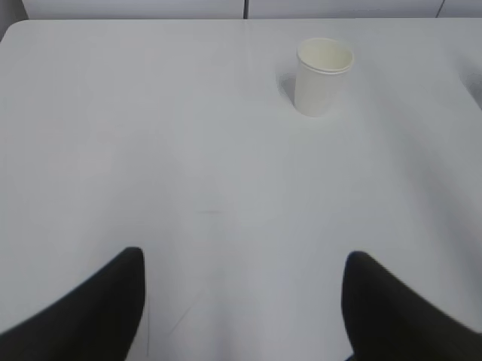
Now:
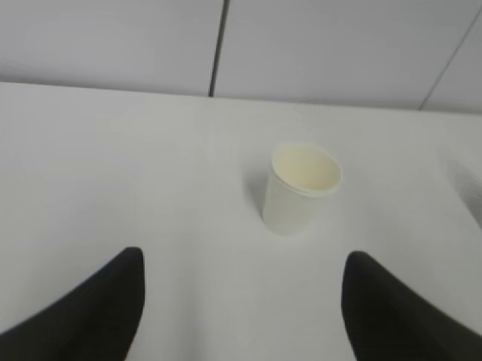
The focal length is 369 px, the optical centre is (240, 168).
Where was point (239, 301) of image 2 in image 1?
[278, 155]
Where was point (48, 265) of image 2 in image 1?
[144, 136]
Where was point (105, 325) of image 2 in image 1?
on the gripper
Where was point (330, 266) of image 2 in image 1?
[347, 134]
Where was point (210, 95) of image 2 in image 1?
[245, 17]
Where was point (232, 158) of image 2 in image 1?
[267, 65]
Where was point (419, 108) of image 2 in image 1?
[436, 16]
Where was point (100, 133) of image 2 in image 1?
[161, 52]
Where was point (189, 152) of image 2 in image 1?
[232, 62]
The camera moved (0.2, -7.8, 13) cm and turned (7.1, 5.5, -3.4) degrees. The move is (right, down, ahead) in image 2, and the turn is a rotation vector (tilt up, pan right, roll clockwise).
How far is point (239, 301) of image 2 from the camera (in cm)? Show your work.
Match in image 1: (278, 155)
Lens distortion: small
Corrected for the turn = (278, 155) rotated by (-7.1, -5.5, 3.4) degrees = (242, 202)
Disparity in y = 202 - 301 = -99 px
Pixels from centre = 202 - 168 = 34 px
Depth = (focal length * move down - pixels from centre * move ahead) / disparity = (369 * (-7.8) - 34 * 13) / (-99) = (-2878.2 - 442) / (-99) = -3320.2 / (-99) = 33.5 cm
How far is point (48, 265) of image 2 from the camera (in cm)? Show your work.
Match in image 1: (144, 136)
Lens distortion: small
Corrected for the turn = (144, 136) rotated by (-7.1, -5.5, 3.4) degrees = (106, 175)
Disparity in y = 175 - 265 = -90 px
Pixels from centre = 175 - 168 = 7 px
Depth = (focal length * move down - pixels from centre * move ahead) / disparity = (369 * (-7.8) - 7 * 13) / (-90) = (-2878.2 - 91) / (-90) = -2969.2 / (-90) = 33.0 cm
